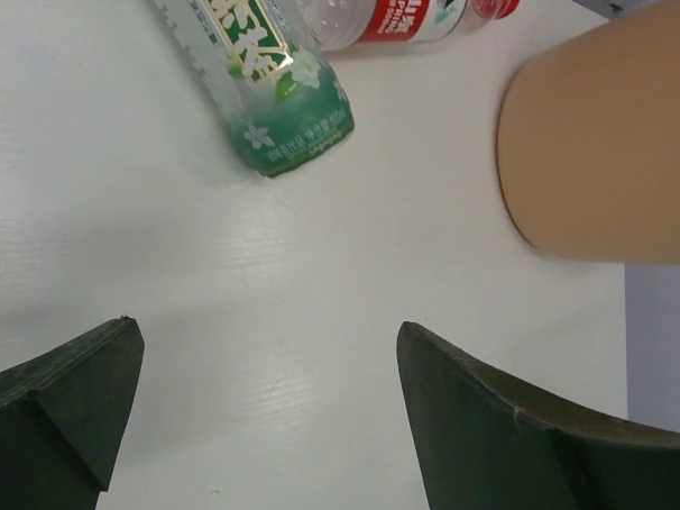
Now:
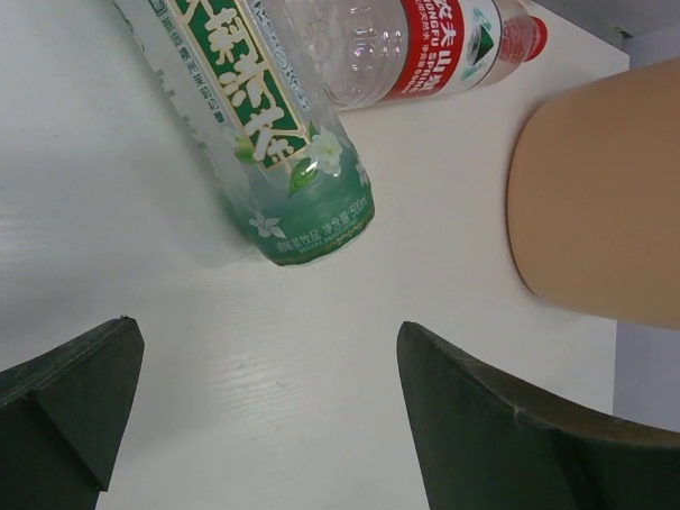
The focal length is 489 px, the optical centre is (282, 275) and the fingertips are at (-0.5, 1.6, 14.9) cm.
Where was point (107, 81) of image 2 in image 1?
[120, 21]
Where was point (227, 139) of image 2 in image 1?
[220, 59]
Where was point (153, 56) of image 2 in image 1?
out of view
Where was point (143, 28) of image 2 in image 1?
out of view
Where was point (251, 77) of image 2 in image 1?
[238, 2]
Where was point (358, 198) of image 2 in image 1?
[336, 109]
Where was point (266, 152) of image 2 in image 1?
[253, 67]
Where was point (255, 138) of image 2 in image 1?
[243, 56]
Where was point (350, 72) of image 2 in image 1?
[328, 7]
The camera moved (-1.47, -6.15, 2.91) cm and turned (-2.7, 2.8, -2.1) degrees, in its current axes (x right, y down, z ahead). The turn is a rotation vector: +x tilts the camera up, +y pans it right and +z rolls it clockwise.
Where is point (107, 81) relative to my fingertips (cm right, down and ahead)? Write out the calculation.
Match in image 1: (120, 21)
Lens distortion: small
Corrected for the turn = (120, 21) rotated by (2.7, -2.8, 2.1) degrees = (99, -20)
Parallax in y = -20 - 81 = -101 px
Pixels from centre = -20 - 275 = -295 px
Depth = (focal length * move down - pixels from centre * move ahead) / parallax = (489 * (-6.15) - (-295) * 2.91) / (-101) = (-3007.35 - (-858.45)) / (-101) = -2148.9 / (-101) = 21.3 cm
Right of the camera = (x - centre x) * depth / focal length = (107 - 282) * 21.3 / 489 = -7.6 cm
Down from the camera = (y - centre y) * depth / focal length = (81 - 275) * 21.3 / 489 = -8.5 cm
Offset = (right, down, depth) - fingertips = (-7.6, -8.5, 21.3) - (-0.5, 1.6, 14.9) = (-7.1, -10.1, 6.4) cm
Between the fingers? no
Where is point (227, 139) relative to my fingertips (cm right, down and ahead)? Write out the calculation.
Match in image 1: (220, 59)
Lens distortion: small
Corrected for the turn = (220, 59) rotated by (2.7, -2.8, 2.1) degrees = (203, 27)
Parallax in y = 27 - 139 = -112 px
Pixels from centre = 27 - 275 = -248 px
Depth = (focal length * move down - pixels from centre * move ahead) / parallax = (489 * (-6.15) - (-248) * 2.91) / (-112) = (-3007.35 - (-721.68)) / (-112) = -2285.67 / (-112) = 20.4 cm
Right of the camera = (x - centre x) * depth / focal length = (227 - 282) * 20.4 / 489 = -2.3 cm
Down from the camera = (y - centre y) * depth / focal length = (139 - 275) * 20.4 / 489 = -5.7 cm
Offset = (right, down, depth) - fingertips = (-2.3, -5.7, 20.4) - (-0.5, 1.6, 14.9) = (-1.8, -7.3, 5.5) cm
Between the fingers? no
